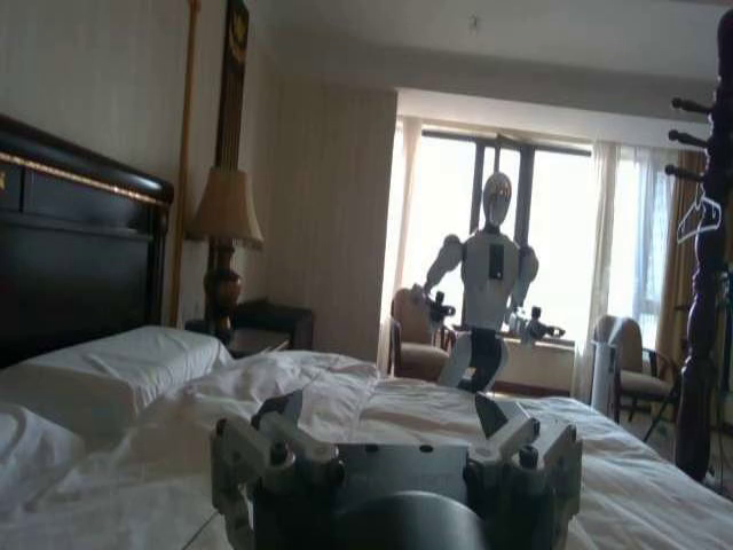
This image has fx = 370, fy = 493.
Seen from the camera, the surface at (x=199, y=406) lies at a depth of 93.9 cm.
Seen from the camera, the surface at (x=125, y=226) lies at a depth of 158.5 cm.
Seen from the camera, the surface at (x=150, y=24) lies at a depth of 172.2 cm.
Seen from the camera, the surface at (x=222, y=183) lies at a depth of 209.7 cm.
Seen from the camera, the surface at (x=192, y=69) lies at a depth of 209.1 cm.
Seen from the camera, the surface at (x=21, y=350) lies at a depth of 116.0 cm.
